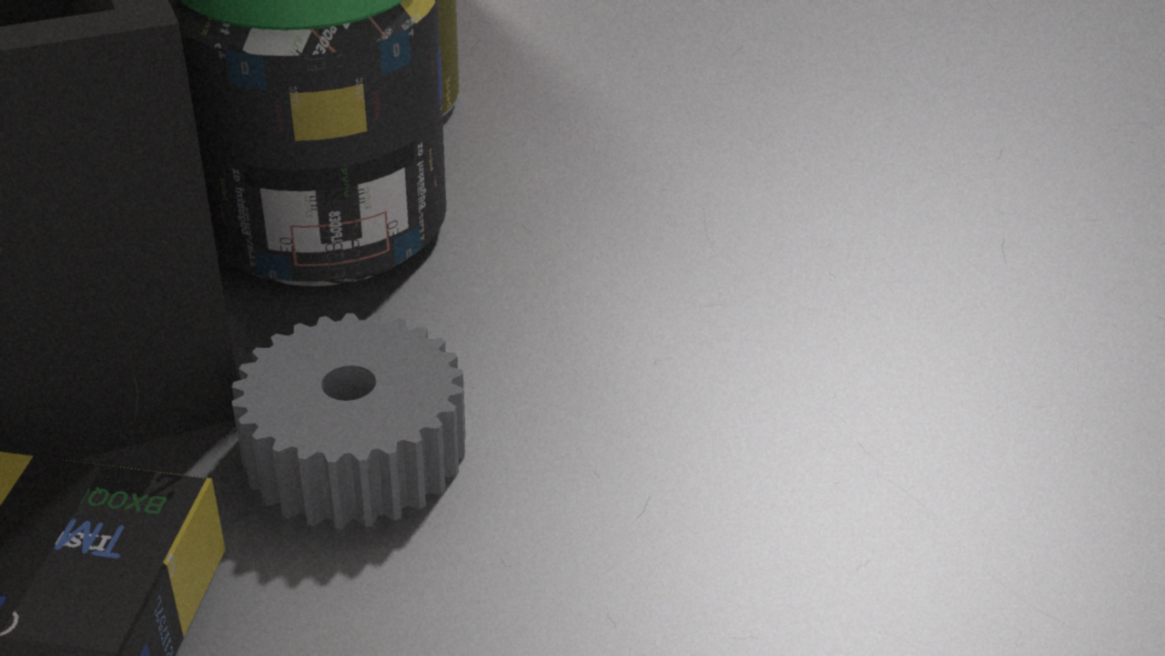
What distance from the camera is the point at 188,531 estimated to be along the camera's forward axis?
32.7cm

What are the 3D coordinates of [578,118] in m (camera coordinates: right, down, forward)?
(-0.002, -0.079, 0.531)

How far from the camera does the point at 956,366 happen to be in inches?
16.52

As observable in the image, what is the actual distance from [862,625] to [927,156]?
0.229m

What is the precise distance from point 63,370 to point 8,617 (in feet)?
0.258

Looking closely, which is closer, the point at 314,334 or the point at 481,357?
the point at 314,334

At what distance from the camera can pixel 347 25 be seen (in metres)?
0.392

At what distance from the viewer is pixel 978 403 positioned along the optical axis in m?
0.407

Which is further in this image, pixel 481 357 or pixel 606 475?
pixel 481 357

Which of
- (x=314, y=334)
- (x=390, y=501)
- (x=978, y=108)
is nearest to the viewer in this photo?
(x=390, y=501)

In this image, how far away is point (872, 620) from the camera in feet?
1.121

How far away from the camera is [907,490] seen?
0.377m

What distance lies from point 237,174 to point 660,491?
0.157 m

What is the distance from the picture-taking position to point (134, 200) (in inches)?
13.44

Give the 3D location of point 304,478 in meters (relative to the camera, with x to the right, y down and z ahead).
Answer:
(-0.070, 0.038, 0.352)

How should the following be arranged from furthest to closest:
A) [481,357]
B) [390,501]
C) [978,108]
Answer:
[978,108]
[481,357]
[390,501]

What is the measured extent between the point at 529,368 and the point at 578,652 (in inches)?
4.16

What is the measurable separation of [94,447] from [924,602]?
8.72 inches

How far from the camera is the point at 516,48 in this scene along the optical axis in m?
0.575

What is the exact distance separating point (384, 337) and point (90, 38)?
113 millimetres

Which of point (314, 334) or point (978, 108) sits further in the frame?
point (978, 108)

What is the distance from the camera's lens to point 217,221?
43.4 centimetres

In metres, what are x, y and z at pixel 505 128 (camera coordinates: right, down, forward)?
(-0.029, -0.074, 0.524)
